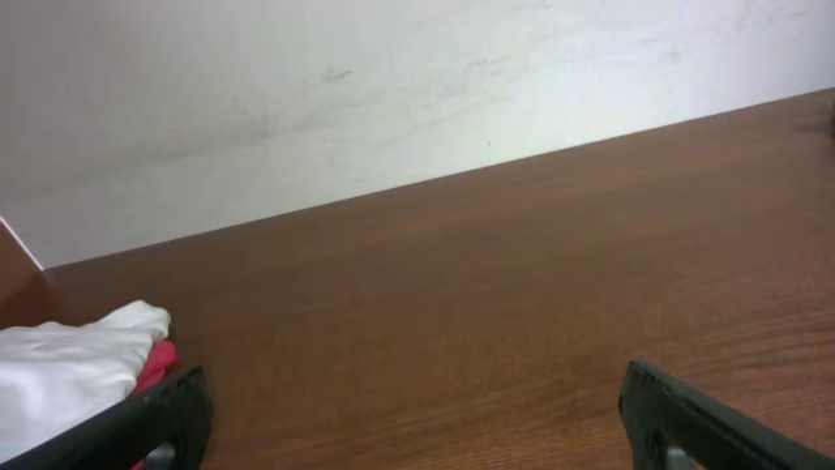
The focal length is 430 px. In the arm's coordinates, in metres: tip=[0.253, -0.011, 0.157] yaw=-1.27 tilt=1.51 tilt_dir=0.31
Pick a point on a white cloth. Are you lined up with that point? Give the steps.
White cloth: at (71, 366)
Where the gripper would land if lowered vertically: below the image
Offset right in the image ≈ -0.275 m
Offset up in the image ≈ 0.149 m
Image right, in the arm's axes = (cos(yaw), sin(yaw)) = (cos(-1.27), sin(-1.27)) = (0.296, -0.955)
Image up, in the arm's axes = (-sin(yaw), cos(yaw)) = (0.955, 0.296)
Move = offset right × image right + offset up × image up = -0.275 × (0.296, -0.955) + 0.149 × (0.955, 0.296) = (0.061, 0.307) m
New position = tip + move = (0.253, -0.011) + (0.061, 0.307) = (0.314, 0.296) m
Distance to move = √(0.061² + 0.307²) = 0.313 m
Lined up (within 0.02 m)? 0.313 ≥ 0.02, so no
